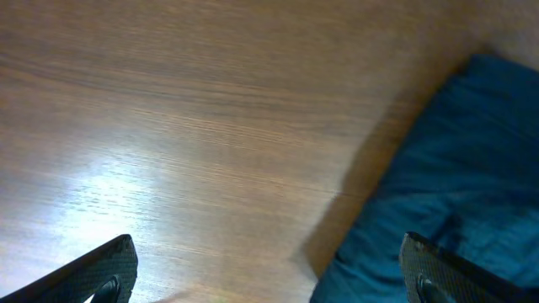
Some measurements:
How far is the cloth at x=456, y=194 from where the picture was taken, in centimeters? No need to be exact. Tell me briefly.
It's roughly 24 centimetres from the lens.
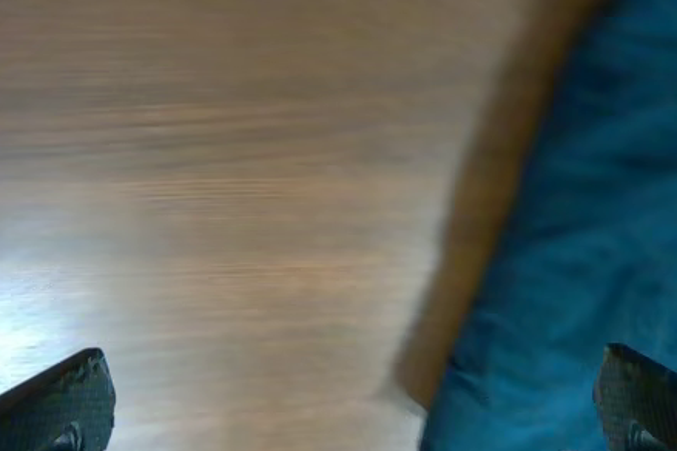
How far is the cloth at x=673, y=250 from where the picture was taken, in centimeters? No need to be exact. Tell me briefly.
It's roughly 27 centimetres from the lens.
